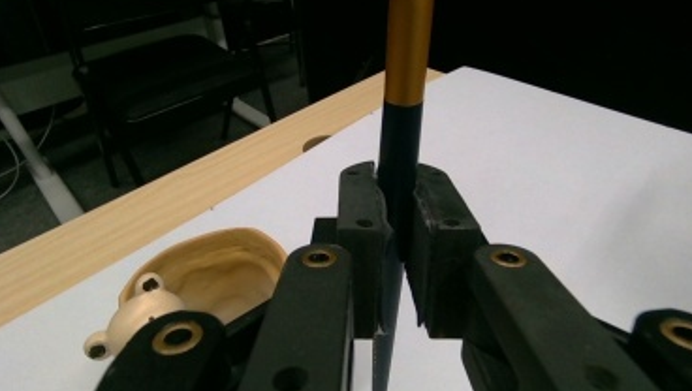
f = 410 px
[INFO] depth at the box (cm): Not in view.
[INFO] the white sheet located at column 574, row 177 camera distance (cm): 36.3
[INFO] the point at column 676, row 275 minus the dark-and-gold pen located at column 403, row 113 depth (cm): 19.4
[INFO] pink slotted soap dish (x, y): Not in frame.
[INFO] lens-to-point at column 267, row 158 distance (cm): 43.4
